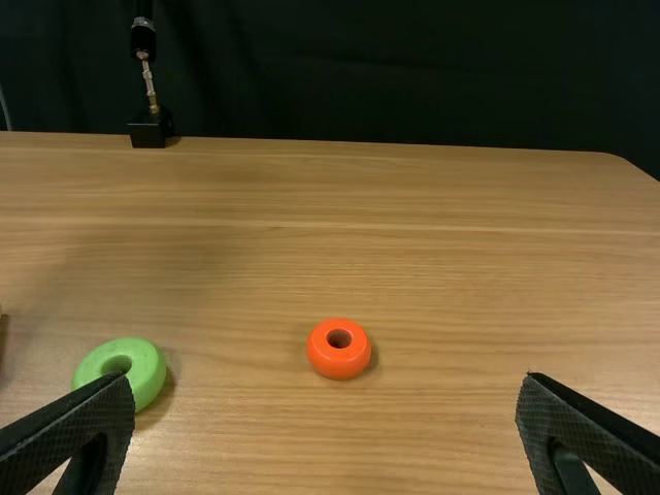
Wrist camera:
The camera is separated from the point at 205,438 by 231 mm.
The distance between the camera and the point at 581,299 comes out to 341 mm.
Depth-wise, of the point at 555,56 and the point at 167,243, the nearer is the point at 167,243.
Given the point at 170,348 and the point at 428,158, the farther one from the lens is the point at 428,158.
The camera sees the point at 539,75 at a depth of 632 mm.
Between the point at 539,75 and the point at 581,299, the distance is 450 mm.
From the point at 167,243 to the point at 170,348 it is 131 mm.
